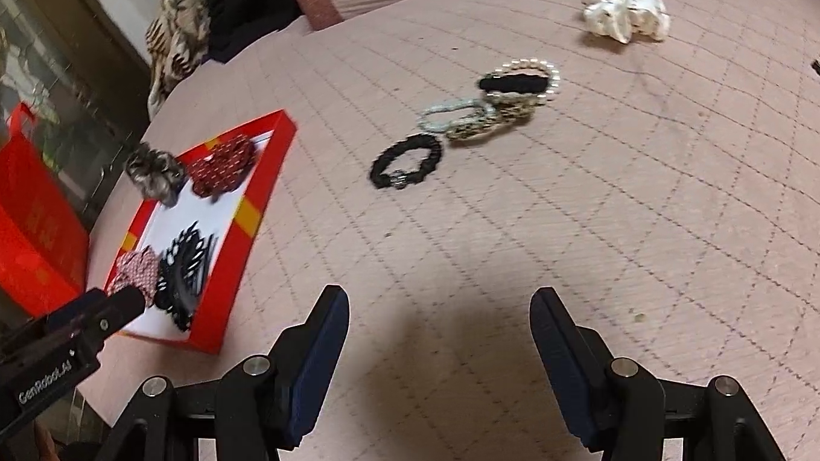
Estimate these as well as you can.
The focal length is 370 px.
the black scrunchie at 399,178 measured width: 0.061 m
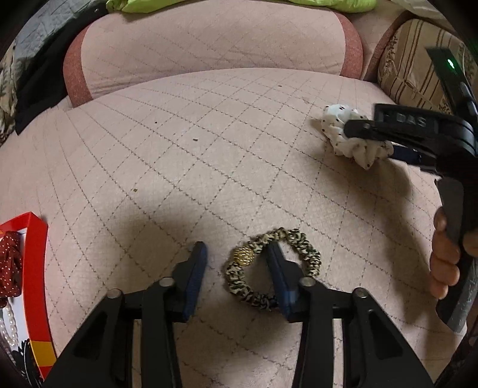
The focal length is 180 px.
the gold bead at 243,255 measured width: 0.014 m
